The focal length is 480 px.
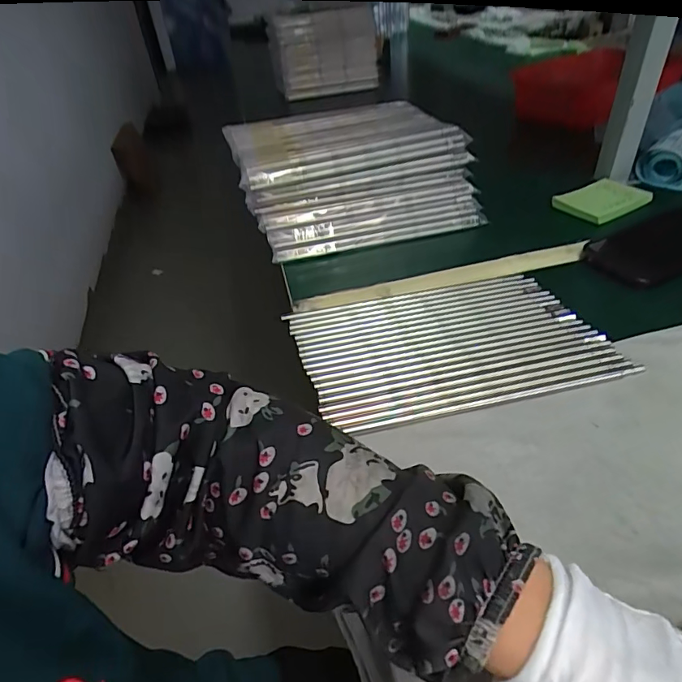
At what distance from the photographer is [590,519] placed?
0.917 ft

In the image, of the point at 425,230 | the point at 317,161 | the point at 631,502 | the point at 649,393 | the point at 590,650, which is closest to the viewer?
the point at 590,650

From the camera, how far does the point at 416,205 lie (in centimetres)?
57.1

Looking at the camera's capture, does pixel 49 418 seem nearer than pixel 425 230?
Yes

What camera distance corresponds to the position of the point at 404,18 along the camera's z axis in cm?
228.6

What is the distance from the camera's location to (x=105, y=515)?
0.651 ft

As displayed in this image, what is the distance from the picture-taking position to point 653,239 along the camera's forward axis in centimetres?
52.2

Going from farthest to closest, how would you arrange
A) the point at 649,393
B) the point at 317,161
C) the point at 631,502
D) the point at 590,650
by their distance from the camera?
the point at 317,161 > the point at 649,393 > the point at 631,502 > the point at 590,650

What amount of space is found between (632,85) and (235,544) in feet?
2.173

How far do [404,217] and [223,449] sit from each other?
0.433 meters

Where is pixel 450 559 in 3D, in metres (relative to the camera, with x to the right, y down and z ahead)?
(0.042, 0.084, 0.184)

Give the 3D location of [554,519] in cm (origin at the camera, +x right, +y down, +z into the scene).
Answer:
(12.5, 10.5, 28.1)

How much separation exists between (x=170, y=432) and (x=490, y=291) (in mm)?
352

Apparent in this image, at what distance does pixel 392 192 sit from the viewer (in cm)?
55.8

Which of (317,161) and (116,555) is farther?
(317,161)

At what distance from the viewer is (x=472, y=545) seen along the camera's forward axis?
18.9 cm

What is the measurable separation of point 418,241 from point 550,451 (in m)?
0.332

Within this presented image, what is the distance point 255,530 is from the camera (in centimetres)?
21.2

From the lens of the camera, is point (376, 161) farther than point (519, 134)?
No

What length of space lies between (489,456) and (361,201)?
0.342 m

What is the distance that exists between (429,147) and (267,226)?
0.208 meters

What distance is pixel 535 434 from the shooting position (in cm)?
33.0

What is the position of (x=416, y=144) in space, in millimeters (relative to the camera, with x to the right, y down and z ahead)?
(88, -227, 553)
